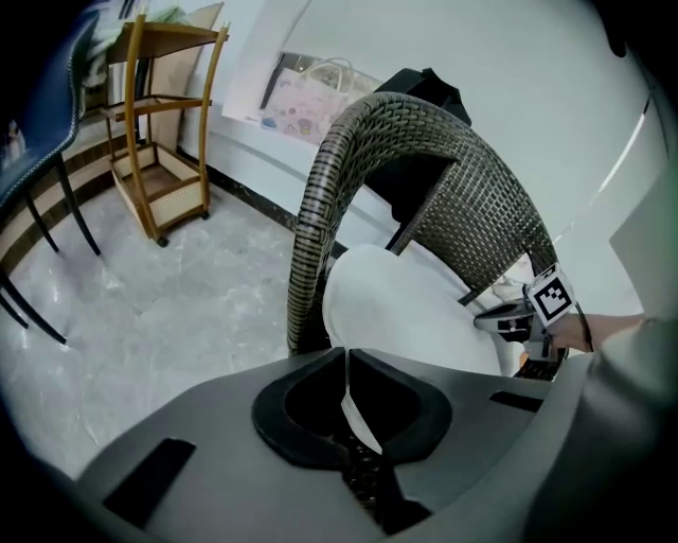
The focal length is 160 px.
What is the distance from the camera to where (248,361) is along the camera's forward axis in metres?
0.394

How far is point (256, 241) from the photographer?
0.636 metres

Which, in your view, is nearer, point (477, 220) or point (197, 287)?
point (477, 220)

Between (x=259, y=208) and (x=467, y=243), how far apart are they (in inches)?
33.40

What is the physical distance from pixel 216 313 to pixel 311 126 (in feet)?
2.457

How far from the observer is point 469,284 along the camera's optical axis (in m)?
0.323

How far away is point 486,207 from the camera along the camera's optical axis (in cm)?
24.9

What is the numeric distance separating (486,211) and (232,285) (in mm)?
736

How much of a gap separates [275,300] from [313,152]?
55.4cm

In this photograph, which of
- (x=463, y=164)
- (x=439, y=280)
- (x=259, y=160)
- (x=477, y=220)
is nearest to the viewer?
(x=463, y=164)

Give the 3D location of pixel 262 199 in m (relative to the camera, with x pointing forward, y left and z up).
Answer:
(0.688, 0.387, 0.339)

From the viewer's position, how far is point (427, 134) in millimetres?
170

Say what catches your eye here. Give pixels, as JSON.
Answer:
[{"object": "cushion", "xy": [408, 314]}]

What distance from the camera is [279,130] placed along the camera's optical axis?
49.2 centimetres

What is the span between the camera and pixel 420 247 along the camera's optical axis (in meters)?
0.628

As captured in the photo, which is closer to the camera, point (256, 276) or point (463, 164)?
point (463, 164)

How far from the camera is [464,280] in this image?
0.326 metres

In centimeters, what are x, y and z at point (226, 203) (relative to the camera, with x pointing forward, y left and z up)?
(65.8, 57.7, 33.3)
